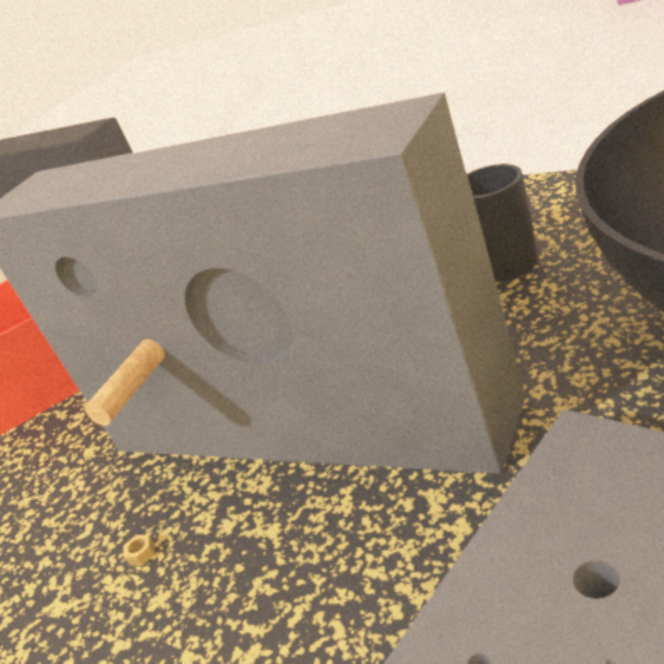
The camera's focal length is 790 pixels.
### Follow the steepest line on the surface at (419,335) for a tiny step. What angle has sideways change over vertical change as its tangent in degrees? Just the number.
0

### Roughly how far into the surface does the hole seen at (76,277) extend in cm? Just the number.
0.4

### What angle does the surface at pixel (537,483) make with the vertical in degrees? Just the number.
90

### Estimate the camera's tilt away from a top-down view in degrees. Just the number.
59

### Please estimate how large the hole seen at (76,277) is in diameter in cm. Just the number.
1.8

